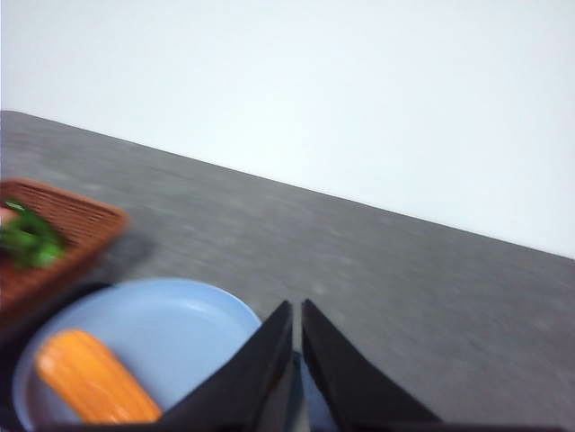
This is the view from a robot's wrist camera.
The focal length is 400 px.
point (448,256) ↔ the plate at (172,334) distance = 424 millimetres
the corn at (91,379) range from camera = 302 millimetres
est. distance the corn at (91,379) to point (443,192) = 577 millimetres
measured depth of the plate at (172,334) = 411 millimetres
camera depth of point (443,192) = 684 millimetres
